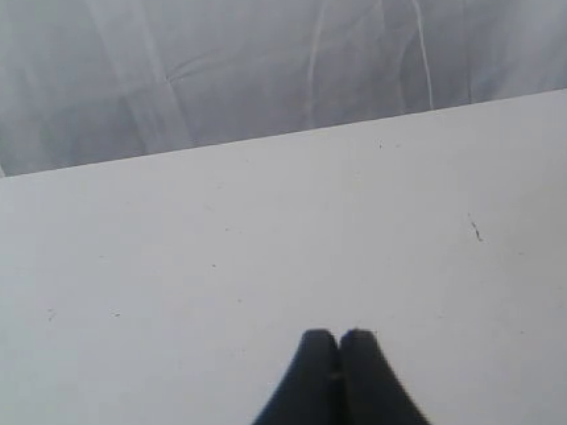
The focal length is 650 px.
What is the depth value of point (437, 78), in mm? The camera is 736 millimeters from point (437, 78).
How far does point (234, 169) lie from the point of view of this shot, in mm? Maybe 654 millimeters.
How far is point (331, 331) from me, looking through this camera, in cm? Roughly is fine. Roughly 39 centimeters from the viewpoint.
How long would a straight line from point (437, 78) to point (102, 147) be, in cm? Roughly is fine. Somewhere around 41 centimeters.
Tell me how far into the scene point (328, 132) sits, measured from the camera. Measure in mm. 696 millimeters, roughly.
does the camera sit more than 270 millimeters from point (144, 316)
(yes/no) Yes
